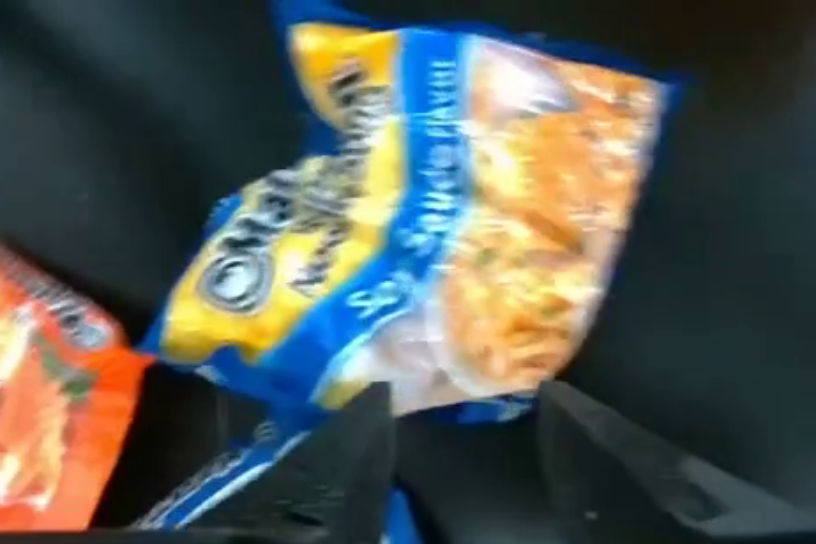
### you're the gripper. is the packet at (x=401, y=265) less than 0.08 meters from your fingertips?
yes

